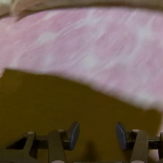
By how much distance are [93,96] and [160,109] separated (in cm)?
13.5

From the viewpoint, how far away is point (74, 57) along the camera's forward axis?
0.347 metres

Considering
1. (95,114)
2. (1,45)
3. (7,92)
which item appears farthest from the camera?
(1,45)

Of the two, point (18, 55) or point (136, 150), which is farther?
point (18, 55)

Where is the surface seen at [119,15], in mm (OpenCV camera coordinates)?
(118, -217, 383)

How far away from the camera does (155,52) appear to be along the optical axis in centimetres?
28.1

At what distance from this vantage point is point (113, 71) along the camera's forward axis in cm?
29.0

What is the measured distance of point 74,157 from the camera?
0.703 ft

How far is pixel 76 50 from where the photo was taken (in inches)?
14.06

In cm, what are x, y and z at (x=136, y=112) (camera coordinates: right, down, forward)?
(9.9, 5.6, 22.5)

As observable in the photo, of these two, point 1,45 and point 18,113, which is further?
point 1,45

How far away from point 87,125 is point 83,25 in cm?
30.9

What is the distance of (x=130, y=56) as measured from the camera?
0.296 metres

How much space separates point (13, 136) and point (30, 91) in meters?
0.123

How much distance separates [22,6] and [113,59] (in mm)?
549

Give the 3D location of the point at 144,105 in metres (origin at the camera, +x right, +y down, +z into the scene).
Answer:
(0.119, 0.045, 0.229)

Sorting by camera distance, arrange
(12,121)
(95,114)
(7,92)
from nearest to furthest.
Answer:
1. (95,114)
2. (12,121)
3. (7,92)

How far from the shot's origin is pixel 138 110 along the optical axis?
0.744 feet

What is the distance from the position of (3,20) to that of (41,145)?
96.0cm

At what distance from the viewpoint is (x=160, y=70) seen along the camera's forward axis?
0.839 feet

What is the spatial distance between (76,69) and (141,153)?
0.274 metres

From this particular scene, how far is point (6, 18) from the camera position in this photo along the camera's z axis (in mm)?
740

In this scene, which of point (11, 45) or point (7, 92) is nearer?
point (7, 92)
